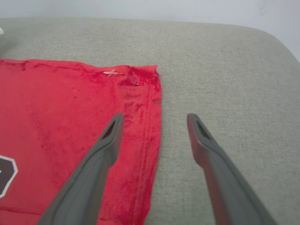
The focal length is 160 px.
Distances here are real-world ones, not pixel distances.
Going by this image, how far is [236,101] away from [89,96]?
0.640 ft

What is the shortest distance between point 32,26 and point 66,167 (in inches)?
13.89

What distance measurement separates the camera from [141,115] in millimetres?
185

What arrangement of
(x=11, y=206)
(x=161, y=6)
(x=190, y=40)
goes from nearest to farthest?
1. (x=11, y=206)
2. (x=190, y=40)
3. (x=161, y=6)

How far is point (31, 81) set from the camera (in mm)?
219

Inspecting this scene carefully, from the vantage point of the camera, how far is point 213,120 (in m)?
0.190

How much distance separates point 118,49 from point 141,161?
0.653ft

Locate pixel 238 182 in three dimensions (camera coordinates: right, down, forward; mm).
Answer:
(35, 28, 62)

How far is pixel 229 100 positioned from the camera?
209 millimetres

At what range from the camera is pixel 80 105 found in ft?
0.638

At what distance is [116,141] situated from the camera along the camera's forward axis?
3.40 inches

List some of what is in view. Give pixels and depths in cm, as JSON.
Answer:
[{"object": "red hem", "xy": [143, 101], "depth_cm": 19.6}]

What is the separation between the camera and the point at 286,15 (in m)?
0.469

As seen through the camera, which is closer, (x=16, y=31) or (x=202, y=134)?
(x=202, y=134)

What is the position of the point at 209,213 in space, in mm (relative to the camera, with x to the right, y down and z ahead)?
(54, 92, 141)

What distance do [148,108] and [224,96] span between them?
0.108m

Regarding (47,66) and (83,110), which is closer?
(83,110)

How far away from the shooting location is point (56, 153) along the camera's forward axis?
164 mm
